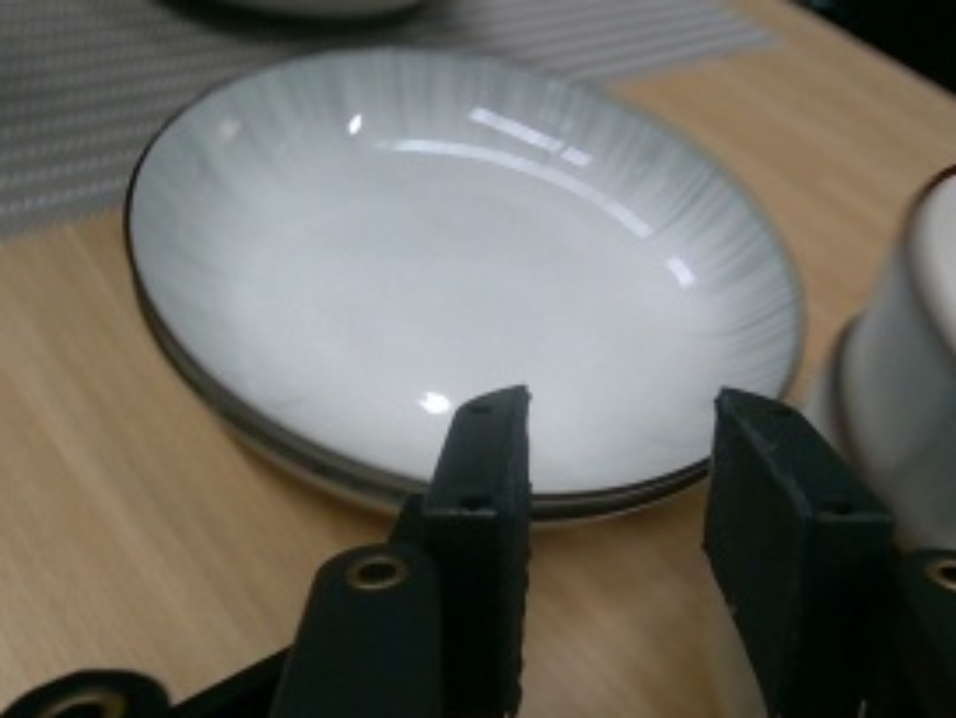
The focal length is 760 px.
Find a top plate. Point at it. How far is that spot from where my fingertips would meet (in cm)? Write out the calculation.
Where the fingertips would meet: at (605, 463), depth ≈ 11.2 cm
Top plate: at (428, 232), depth ≈ 24.3 cm
Forward = object depth − fingertip depth = 24.3 − 11.2 = 13.1 cm
Right of the fingertips ≈ -4.6 cm
Down from the fingertips ≈ -6.6 cm
Straight-line distance = √(forward² + right² + down²) = √(13.1² + (-4.6)² + (-6.6)²) = 15.4 cm
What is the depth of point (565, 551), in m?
0.193
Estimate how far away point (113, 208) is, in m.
0.234
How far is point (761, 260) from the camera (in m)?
0.232
